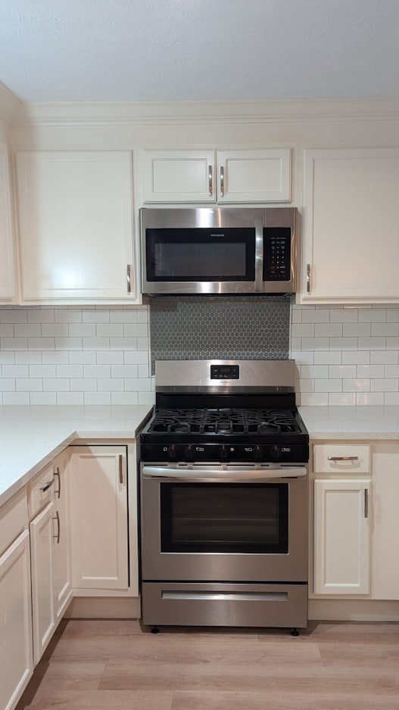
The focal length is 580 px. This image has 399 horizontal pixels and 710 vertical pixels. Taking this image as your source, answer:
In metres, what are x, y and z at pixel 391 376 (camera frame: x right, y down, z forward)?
(1.04, 0.12, 3.12)

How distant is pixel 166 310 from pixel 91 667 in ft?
5.69

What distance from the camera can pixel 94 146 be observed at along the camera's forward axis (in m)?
2.80

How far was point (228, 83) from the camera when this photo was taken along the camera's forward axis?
8.13 ft

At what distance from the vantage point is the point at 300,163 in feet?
9.12

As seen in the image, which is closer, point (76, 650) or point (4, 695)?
point (4, 695)

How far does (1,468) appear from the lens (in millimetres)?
1999

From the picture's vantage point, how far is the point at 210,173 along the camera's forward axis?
9.12 ft

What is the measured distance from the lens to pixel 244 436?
253 cm

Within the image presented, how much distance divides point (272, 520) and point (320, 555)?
0.94 feet

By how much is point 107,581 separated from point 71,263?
1.52 metres

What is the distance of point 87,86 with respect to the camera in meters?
2.52

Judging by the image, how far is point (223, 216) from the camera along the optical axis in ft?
9.09

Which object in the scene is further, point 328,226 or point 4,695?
point 328,226

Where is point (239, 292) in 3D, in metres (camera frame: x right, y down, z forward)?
(0.19, -0.30, 2.78)

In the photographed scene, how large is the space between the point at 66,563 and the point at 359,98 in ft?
8.16

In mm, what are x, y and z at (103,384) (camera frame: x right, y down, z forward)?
(-529, 161, 3191)

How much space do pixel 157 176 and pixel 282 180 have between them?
0.59 metres

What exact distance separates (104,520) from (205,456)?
0.56 metres

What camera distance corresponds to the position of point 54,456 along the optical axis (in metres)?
2.32

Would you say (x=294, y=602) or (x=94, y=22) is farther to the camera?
(x=294, y=602)
